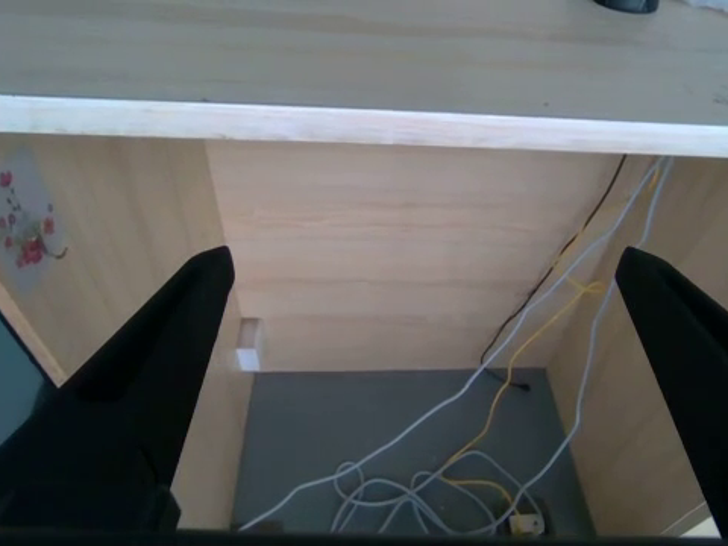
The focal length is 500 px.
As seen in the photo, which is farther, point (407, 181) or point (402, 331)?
point (402, 331)

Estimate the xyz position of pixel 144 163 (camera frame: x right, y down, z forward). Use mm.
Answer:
(-236, -118, 552)

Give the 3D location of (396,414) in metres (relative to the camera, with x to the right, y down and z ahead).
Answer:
(0.075, 0.328, 1.130)

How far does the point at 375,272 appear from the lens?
0.97 meters

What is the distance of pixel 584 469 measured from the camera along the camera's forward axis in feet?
3.40

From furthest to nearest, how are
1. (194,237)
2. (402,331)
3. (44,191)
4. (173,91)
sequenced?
(402,331), (194,237), (44,191), (173,91)

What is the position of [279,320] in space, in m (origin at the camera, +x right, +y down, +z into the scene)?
(-0.178, 0.105, 1.069)

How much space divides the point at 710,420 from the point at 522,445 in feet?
3.64

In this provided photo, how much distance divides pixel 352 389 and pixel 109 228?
786mm

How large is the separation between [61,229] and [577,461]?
1.07 metres

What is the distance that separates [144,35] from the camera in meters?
0.29

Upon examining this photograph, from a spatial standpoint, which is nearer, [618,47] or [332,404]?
[618,47]

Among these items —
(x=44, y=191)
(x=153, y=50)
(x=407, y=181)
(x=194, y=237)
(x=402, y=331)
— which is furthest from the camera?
(x=402, y=331)

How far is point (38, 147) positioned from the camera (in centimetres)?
37.7

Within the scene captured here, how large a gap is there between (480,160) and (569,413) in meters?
0.64

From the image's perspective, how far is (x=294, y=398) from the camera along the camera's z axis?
1.15 m

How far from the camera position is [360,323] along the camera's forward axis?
1.09 m

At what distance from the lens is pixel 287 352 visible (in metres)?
1.15

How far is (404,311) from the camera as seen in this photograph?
1.07 meters

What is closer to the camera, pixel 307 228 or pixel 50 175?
pixel 50 175

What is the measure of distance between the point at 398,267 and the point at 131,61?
2.418 feet

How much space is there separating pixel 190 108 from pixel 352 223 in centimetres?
65.2

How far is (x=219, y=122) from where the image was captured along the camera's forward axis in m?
0.24
